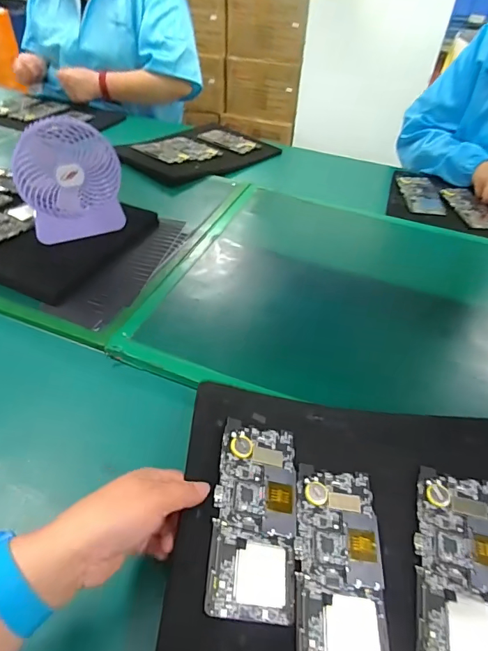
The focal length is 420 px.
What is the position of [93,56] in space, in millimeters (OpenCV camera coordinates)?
(-388, -690, 1076)

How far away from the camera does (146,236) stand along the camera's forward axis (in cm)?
69.3

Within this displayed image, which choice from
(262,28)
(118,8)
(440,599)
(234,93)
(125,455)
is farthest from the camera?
(234,93)

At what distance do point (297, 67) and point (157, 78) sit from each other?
21.86 inches

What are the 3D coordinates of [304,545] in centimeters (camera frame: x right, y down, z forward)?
(5.1, 18.7, 35.8)

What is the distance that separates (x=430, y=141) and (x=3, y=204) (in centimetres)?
89.0

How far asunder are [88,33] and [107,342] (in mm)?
948

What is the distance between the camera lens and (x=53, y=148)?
1.870 feet

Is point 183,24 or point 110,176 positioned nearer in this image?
point 110,176

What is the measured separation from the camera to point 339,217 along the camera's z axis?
0.81 meters

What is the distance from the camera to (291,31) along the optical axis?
1347mm

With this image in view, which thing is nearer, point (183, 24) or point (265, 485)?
point (265, 485)

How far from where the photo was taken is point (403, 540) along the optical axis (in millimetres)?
374

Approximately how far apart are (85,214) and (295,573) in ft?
1.82

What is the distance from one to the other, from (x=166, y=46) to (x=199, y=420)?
104.1 cm

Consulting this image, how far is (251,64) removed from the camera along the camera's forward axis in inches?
56.67

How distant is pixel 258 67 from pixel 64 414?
4.280ft

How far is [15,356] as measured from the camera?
27.99 inches

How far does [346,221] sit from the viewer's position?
0.81 meters

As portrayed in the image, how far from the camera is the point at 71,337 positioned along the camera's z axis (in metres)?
0.54

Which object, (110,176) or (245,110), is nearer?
(110,176)

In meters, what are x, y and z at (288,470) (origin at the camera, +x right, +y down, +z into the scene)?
(0.041, 0.136, 0.394)

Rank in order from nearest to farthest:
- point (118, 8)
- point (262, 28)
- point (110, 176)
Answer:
point (110, 176) → point (118, 8) → point (262, 28)
